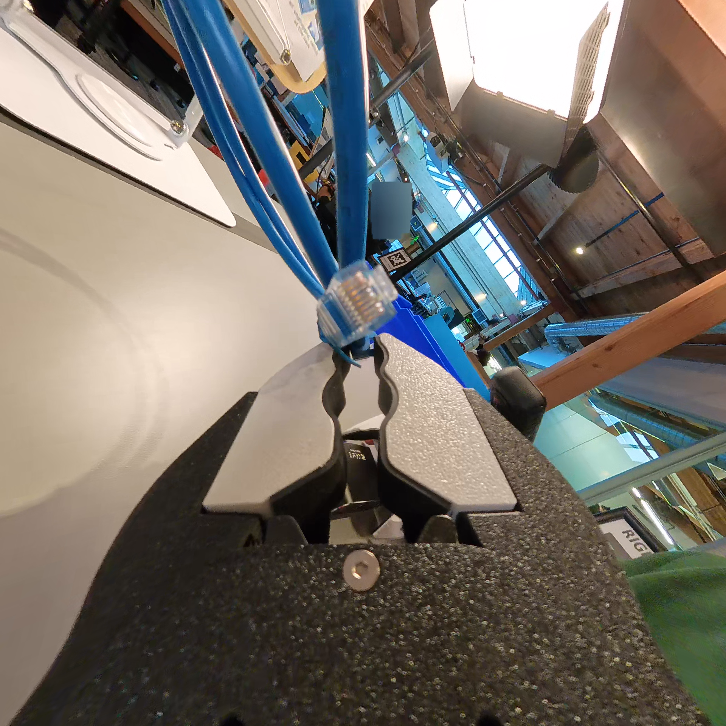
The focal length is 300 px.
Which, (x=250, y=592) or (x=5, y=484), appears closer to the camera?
(x=250, y=592)

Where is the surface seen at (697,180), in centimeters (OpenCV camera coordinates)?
(182.7, -99.8, 166.3)

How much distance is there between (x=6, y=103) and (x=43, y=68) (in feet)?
0.29

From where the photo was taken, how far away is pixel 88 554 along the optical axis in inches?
4.22

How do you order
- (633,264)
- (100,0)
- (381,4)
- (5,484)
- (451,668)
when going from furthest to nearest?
(381,4) → (633,264) → (100,0) → (5,484) → (451,668)

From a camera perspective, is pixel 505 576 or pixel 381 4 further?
pixel 381 4

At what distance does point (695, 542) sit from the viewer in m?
3.78

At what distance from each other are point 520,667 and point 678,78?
2.87 m

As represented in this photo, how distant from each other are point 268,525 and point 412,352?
7.2cm

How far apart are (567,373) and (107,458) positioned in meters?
2.00

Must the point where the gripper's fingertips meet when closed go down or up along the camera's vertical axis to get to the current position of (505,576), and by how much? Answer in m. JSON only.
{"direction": "down", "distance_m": 0.045}

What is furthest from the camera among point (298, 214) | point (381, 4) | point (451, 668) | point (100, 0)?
point (381, 4)

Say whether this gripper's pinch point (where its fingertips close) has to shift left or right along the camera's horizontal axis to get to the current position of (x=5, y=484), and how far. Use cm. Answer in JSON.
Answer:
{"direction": "left", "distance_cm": 11.7}

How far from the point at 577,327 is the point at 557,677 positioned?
5760 mm

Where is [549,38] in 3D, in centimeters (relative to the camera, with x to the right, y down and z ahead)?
(28.4, -49.6, 46.5)

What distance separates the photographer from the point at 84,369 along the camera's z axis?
0.459 feet

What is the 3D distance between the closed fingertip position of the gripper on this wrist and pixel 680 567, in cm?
42.3

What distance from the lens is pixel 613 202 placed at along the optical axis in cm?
368.0

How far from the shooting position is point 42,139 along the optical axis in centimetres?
19.7

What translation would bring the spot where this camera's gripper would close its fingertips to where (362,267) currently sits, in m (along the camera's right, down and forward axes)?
(0.000, -0.014, -0.065)

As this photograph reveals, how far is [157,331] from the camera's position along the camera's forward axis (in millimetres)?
188

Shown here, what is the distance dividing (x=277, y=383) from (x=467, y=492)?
63 millimetres

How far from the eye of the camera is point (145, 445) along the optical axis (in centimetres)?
14.4

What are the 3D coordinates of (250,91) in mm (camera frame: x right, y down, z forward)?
(-23, -55, 61)

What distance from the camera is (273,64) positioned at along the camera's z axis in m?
0.35

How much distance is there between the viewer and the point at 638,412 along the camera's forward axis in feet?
14.60

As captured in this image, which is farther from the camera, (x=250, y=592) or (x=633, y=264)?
(x=633, y=264)
